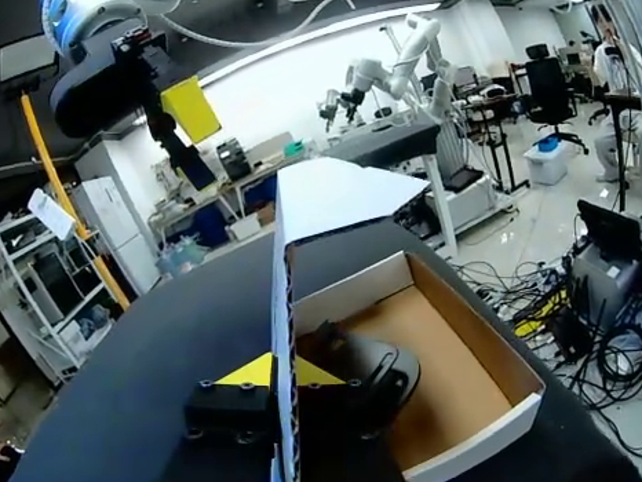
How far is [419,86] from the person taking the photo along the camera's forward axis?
69.54 inches

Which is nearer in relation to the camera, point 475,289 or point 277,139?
point 475,289

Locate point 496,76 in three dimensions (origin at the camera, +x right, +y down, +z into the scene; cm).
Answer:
(349.3, -313.2, 418.9)

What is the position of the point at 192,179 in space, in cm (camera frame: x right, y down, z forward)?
(-10.9, -5.4, 22.8)

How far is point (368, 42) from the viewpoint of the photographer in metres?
4.14

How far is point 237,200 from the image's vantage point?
14.112 ft

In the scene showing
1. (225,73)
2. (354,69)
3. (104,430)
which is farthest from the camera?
(225,73)

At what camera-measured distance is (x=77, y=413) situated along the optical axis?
0.26m

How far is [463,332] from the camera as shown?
7.45 inches

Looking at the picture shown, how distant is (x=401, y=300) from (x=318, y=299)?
80 millimetres

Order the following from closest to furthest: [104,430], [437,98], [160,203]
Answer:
[104,430] < [437,98] < [160,203]

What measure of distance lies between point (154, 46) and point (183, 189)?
15.724 feet

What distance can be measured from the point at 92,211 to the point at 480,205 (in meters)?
4.22

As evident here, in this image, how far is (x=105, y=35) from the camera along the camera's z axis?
154mm

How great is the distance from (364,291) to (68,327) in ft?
10.27

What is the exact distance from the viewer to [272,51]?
399.9cm

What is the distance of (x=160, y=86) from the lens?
137mm

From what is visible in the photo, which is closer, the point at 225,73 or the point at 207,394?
the point at 207,394

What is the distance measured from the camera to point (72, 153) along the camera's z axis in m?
3.33

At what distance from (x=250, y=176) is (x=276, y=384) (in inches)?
168.29

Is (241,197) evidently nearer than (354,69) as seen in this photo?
No

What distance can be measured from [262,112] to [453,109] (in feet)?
11.19

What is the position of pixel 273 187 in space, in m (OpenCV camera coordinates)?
(-0.712, -0.812, 4.338)
